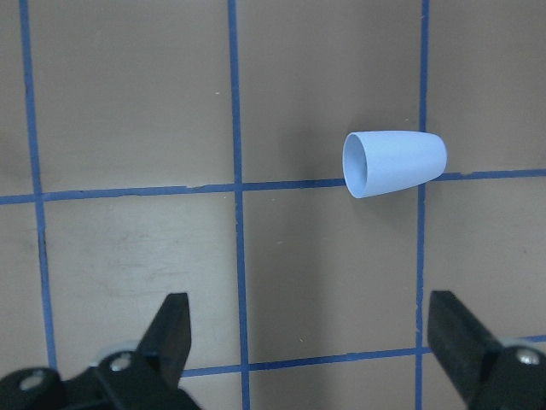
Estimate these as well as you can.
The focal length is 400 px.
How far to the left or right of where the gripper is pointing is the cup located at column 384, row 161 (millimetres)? Just about 97 mm right.
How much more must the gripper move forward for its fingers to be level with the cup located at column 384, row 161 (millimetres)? 297 mm in the pointing direction.
